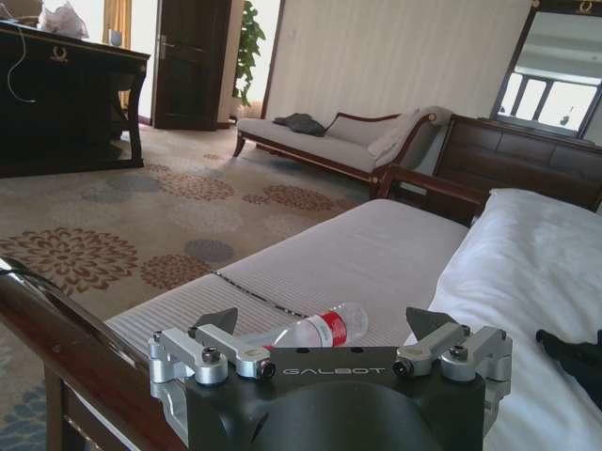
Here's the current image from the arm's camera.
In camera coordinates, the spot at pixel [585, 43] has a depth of 273.8 centimeters.
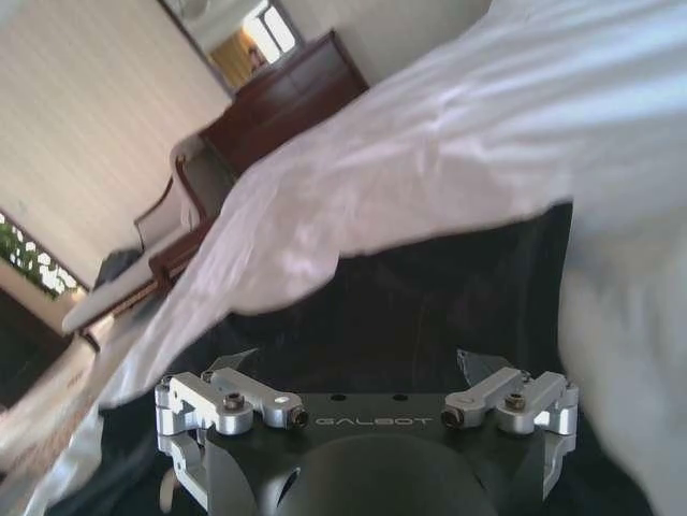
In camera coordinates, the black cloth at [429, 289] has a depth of 35.7 centimeters.
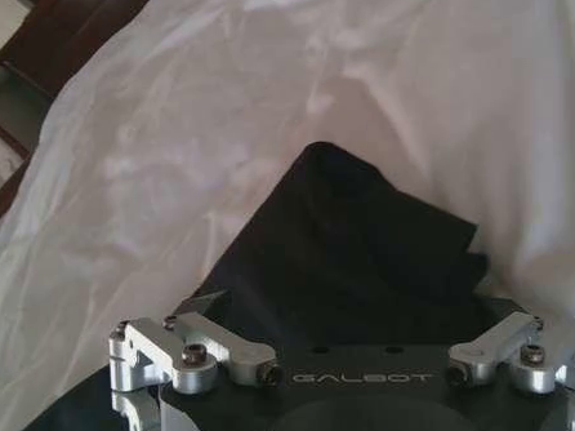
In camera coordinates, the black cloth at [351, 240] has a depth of 23.2 centimeters.
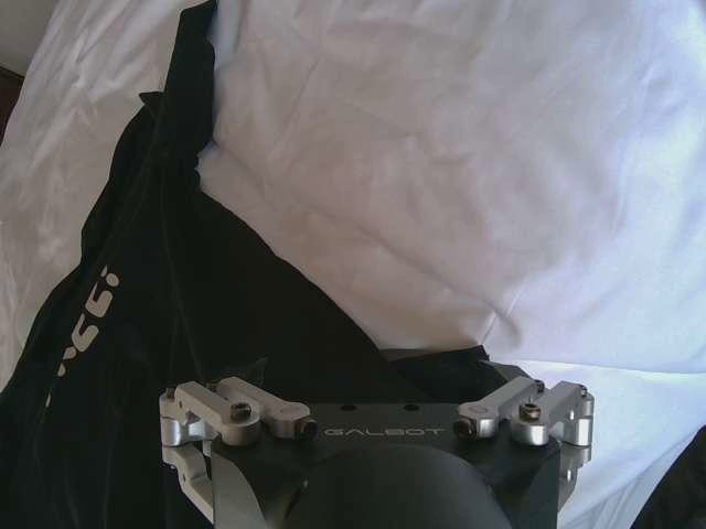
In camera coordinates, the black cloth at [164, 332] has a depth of 37.0 centimeters.
